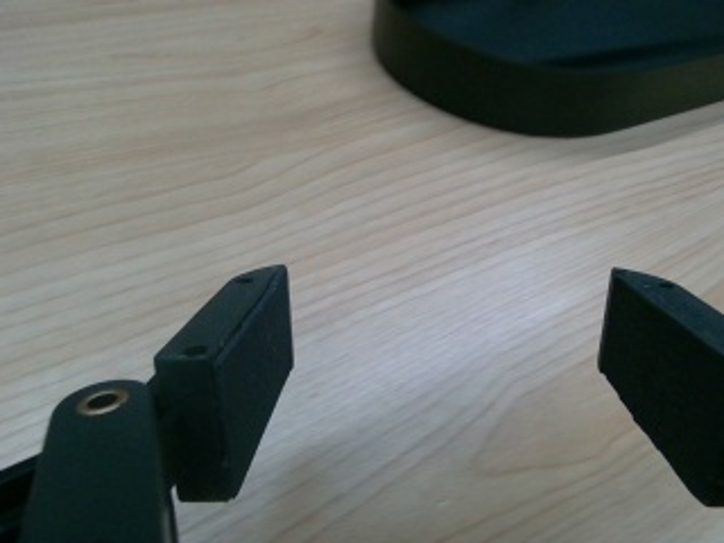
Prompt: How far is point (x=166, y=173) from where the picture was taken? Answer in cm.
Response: It's roughly 18.2 cm from the lens.

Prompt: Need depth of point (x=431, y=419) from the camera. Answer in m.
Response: 0.127 m from the camera.

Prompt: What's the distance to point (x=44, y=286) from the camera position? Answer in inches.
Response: That's 5.9 in.

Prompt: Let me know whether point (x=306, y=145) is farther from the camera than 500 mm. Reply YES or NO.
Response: NO.

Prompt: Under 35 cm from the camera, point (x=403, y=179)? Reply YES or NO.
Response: YES.

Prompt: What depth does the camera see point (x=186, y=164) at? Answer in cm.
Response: Close to 18.6 cm.

